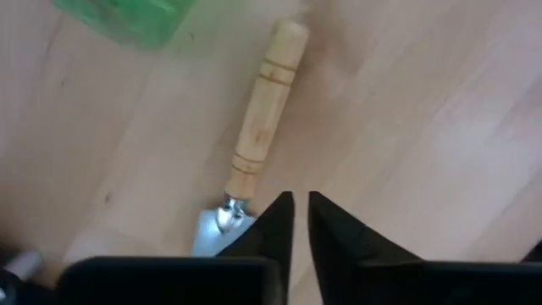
1. I'd like the distance from the camera to the wooden handle located at x=260, y=114.
Roughly 5.4 inches from the viewpoint.
2. Estimate how far the wooden handle located at x=260, y=114 lies from the spot at pixel x=520, y=251 in the physical scene.
It's about 8.8 inches.
3. does the camera sit more than 2 inches from the spot at pixel x=0, y=223
(yes/no)
Yes
